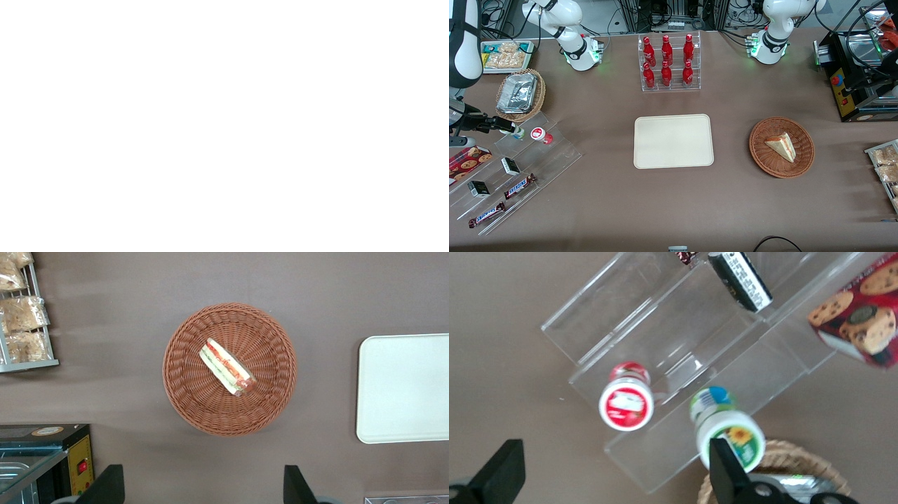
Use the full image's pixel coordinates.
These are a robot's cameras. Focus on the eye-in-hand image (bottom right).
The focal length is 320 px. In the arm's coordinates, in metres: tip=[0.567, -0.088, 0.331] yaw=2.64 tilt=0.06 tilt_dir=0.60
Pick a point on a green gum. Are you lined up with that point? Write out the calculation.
Green gum: pixel (727, 425)
Spot straight below the gripper: (636, 335)
Offset right in the picture ~ 0.081 m
Offset up in the picture ~ -0.047 m
Picture right, in the arm's axes = (cos(yaw), sin(yaw)) = (cos(2.64), sin(2.64)) = (-0.877, 0.481)
Picture up, in the arm's axes = (-sin(yaw), cos(yaw)) = (-0.481, -0.877)
Move = offset right * picture right + offset up * picture up = 0.081 * (-0.877, 0.481) + (-0.047) * (-0.481, -0.877) = (-0.048, 0.080) m
Goal = tip + move = (0.567, -0.088) + (-0.048, 0.080) = (0.519, -0.008) m
Distance to move = sqrt((-0.048)**2 + 0.080**2) = 0.093 m
Lined up (within 0.02 m)? 0.093 >= 0.02, so no
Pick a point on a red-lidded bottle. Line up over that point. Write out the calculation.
Red-lidded bottle: pixel (627, 405)
Spot straight below the gripper: (636, 335)
Offset right in the picture ~ -0.007 m
Offset up in the picture ~ -0.052 m
Picture right, in the arm's axes = (cos(yaw), sin(yaw)) = (cos(2.64), sin(2.64)) = (-0.877, 0.481)
Picture up, in the arm's axes = (-sin(yaw), cos(yaw)) = (-0.481, -0.877)
Move = offset right * picture right + offset up * picture up = -0.007 * (-0.877, 0.481) + (-0.052) * (-0.481, -0.877) = (0.031, 0.042) m
Goal = tip + move = (0.567, -0.088) + (0.031, 0.042) = (0.598, -0.046) m
Distance to move = sqrt(0.031**2 + 0.042**2) = 0.052 m
Lined up already (within 0.02 m)? 0.052 >= 0.02, so no
